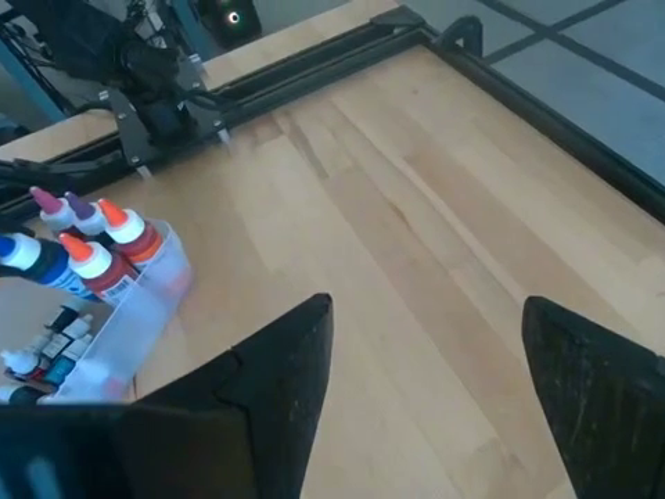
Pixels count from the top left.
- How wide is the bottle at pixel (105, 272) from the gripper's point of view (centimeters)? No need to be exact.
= 3
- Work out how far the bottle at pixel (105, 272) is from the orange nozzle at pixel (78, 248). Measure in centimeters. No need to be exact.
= 3
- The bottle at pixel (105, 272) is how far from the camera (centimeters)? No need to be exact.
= 36
